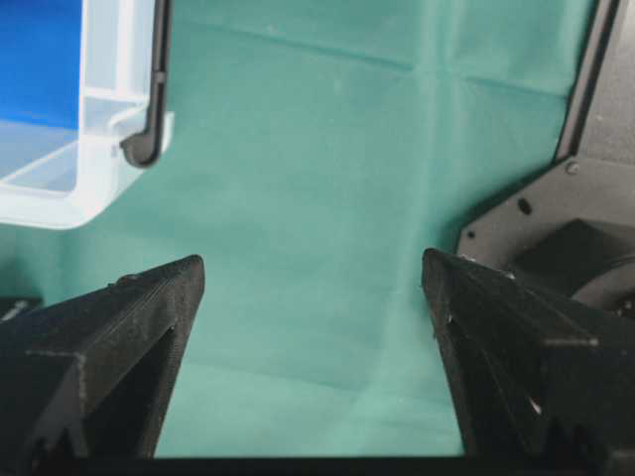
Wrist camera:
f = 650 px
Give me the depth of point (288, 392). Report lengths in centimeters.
48.7 cm.

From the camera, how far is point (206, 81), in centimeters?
41.8 cm.

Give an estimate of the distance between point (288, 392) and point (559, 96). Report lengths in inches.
11.1 in.

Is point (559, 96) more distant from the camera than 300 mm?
Yes.

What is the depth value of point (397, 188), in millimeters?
441 mm.

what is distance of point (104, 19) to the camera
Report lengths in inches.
10.1 in.

